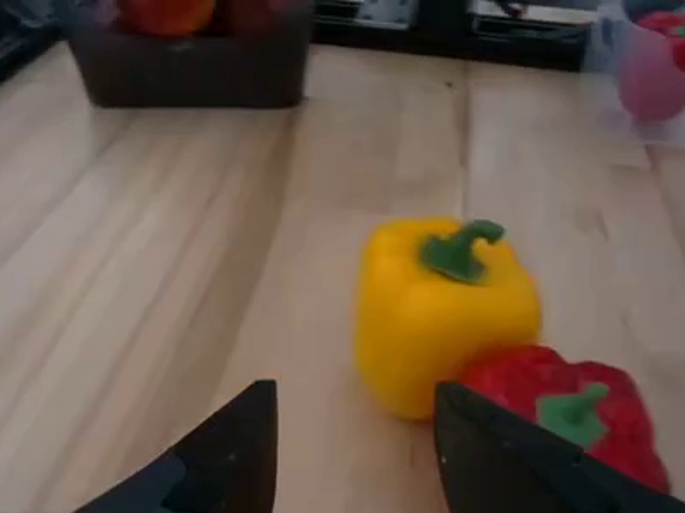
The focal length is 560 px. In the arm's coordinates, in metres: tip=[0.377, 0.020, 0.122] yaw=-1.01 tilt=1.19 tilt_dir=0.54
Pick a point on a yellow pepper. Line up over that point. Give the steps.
Yellow pepper: at (448, 292)
Where the gripper would land: below the picture
Gap right in the picture ≈ 0.040 m
Gap up in the picture ≈ 0.087 m
Picture right, in the arm's axes = (cos(yaw), sin(yaw)) = (cos(-1.01), sin(-1.01)) = (0.532, -0.847)
Picture up, in the arm's axes = (-sin(yaw), cos(yaw)) = (0.847, 0.532)
Move = gap right × picture right + gap up × picture up = 0.040 × (0.532, -0.847) + 0.087 × (0.847, 0.532) = (0.095, 0.012) m
Goal = tip + move = (0.377, 0.020) + (0.095, 0.012) = (0.472, 0.032) m
Length of the move = √(0.095² + 0.012²) = 0.096 m
Lined up already (within 0.02 m)? 0.096 ≥ 0.02, so no
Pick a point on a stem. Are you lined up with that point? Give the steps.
Stem: at (448, 256)
Where the gripper would land: below the picture
Gap right in the picture ≈ 0.043 m
Gap up in the picture ≈ 0.104 m
Picture right, in the arm's axes = (cos(yaw), sin(yaw)) = (cos(-1.01), sin(-1.01)) = (0.532, -0.847)
Picture up, in the arm's axes = (-sin(yaw), cos(yaw)) = (0.847, 0.532)
Move = gap right × picture right + gap up × picture up = 0.043 × (0.532, -0.847) + 0.104 × (0.847, 0.532) = (0.111, 0.019) m
Goal = tip + move = (0.377, 0.020) + (0.111, 0.019) = (0.488, 0.039) m
Length of the move = √(0.111² + 0.019²) = 0.113 m
Lined up (within 0.02 m)? 0.113 ≥ 0.02, so no
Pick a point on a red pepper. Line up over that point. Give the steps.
Red pepper: at (661, 74)
Where the gripper would land: below the picture
Gap right in the picture ≈ 0.234 m
Gap up in the picture ≈ 0.330 m
Picture right, in the arm's axes = (cos(yaw), sin(yaw)) = (cos(-1.01), sin(-1.01)) = (0.532, -0.847)
Picture up, in the arm's axes = (-sin(yaw), cos(yaw)) = (0.847, 0.532)
Move = gap right × picture right + gap up × picture up = 0.234 × (0.532, -0.847) + 0.330 × (0.847, 0.532) = (0.404, -0.023) m
Goal = tip + move = (0.377, 0.020) + (0.404, -0.023) = (0.781, -0.003) m
Length of the move = √(0.404² + (-0.023)²) = 0.405 m
Lined up already (within 0.02 m)? 0.405 ≥ 0.02, so no
